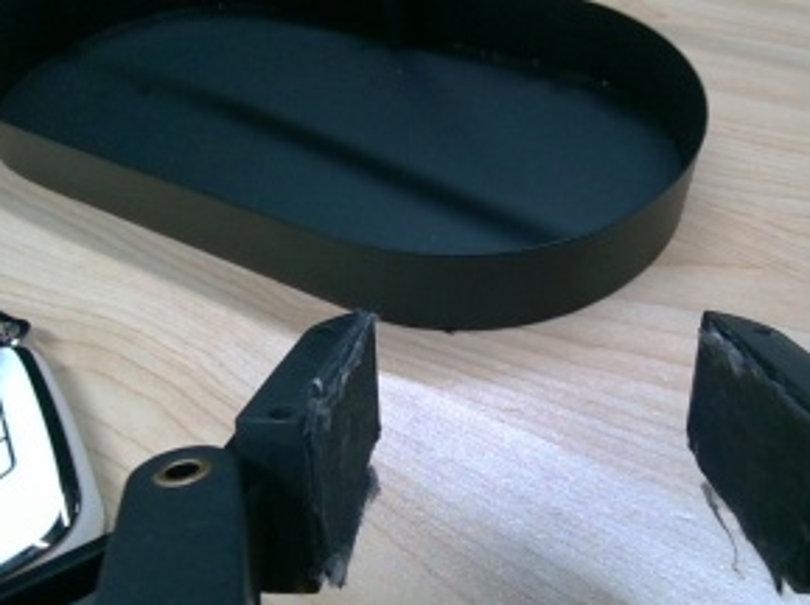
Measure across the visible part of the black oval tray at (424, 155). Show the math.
True span ≈ 24.6 cm
Opposite edges: (7, 163), (690, 163)
Span in pixels = 690 - 7 = 683 px
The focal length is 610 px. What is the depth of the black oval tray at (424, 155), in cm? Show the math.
Depth = focal length * true span / span in pixels = 610 * 24.6 / 683 = 22.0 cm
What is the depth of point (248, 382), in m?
0.17
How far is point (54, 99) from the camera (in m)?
0.26
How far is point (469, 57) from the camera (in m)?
0.27
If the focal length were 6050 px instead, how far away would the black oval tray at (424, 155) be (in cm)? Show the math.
Depth = focal length * true span / span in pixels = 6050 * 24.6 / 683 = 217.9 cm
